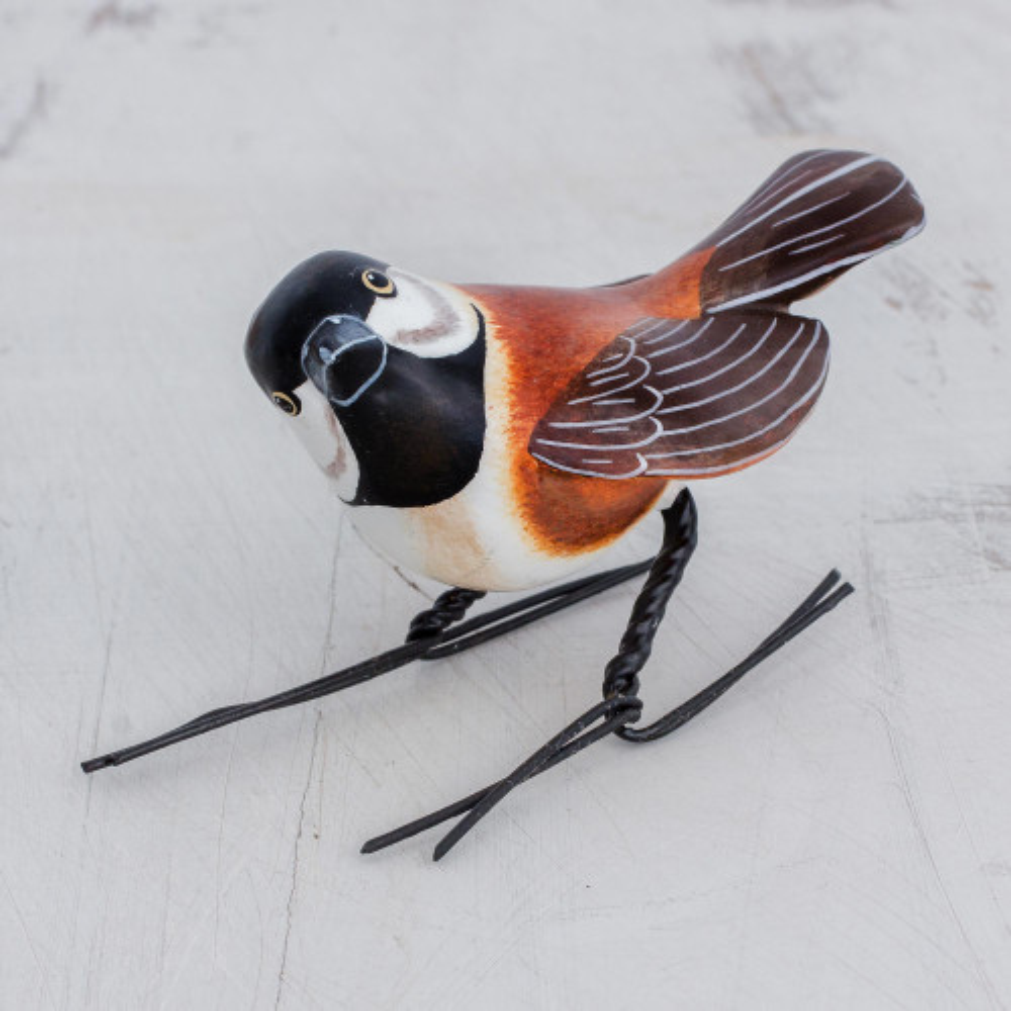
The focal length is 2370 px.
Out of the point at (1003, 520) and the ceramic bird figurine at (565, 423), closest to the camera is the ceramic bird figurine at (565, 423).
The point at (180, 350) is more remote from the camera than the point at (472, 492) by 4.4 inches.
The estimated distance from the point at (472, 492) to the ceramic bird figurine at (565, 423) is 0.6 inches.
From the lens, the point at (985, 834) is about 13.3 inches away.
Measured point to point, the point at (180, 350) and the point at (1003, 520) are 5.9 inches apart.
